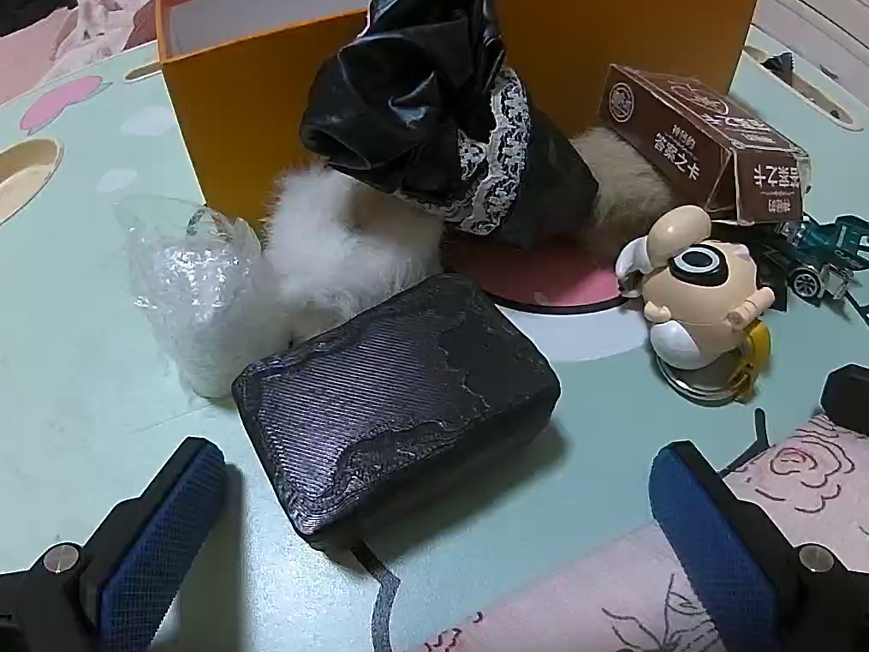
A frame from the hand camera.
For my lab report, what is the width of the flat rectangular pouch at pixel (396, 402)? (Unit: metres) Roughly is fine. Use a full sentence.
A gripper closing on the flat rectangular pouch at pixel (396, 402) needs an opening of about 0.04 m.

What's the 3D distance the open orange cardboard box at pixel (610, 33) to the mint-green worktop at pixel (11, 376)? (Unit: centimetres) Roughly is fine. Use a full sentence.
The straight-line distance between the open orange cardboard box at pixel (610, 33) and the mint-green worktop at pixel (11, 376) is 23 cm.

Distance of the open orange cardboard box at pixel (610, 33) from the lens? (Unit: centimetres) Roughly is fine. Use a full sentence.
The z-distance from the camera to the open orange cardboard box at pixel (610, 33) is 16 cm.

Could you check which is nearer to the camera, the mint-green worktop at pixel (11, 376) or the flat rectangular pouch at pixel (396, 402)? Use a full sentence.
Of the mint-green worktop at pixel (11, 376) and the flat rectangular pouch at pixel (396, 402), the camera is closer to the flat rectangular pouch.

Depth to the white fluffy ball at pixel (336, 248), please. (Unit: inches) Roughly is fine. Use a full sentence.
The white fluffy ball at pixel (336, 248) appears at a camera distance of 5 in.

